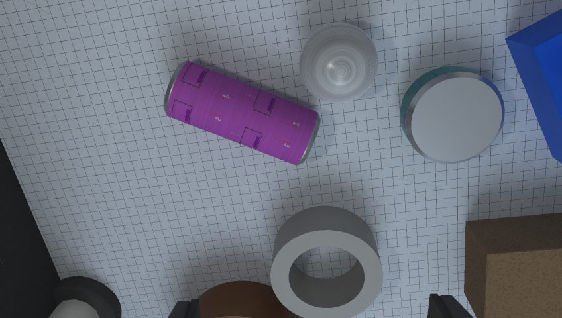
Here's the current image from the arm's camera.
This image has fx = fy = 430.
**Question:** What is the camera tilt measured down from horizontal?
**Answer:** 67 deg

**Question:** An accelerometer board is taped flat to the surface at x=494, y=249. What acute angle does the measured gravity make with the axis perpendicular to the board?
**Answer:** 89 deg

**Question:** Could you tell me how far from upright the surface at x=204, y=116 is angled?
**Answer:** 75 deg

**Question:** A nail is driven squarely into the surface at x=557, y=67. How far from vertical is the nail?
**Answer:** 0 deg

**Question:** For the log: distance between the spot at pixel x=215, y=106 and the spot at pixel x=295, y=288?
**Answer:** 21 cm

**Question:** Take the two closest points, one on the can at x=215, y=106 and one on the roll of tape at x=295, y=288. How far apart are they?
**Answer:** 6 cm

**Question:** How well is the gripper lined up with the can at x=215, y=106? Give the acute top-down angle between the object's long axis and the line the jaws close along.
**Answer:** 22 deg

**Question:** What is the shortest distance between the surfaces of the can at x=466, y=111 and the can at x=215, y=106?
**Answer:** 8 cm

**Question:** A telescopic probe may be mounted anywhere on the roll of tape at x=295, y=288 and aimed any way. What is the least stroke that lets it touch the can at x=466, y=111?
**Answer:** 10 cm

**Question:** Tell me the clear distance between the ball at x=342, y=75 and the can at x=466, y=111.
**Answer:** 4 cm

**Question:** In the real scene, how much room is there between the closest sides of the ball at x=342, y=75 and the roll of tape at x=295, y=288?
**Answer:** 12 cm

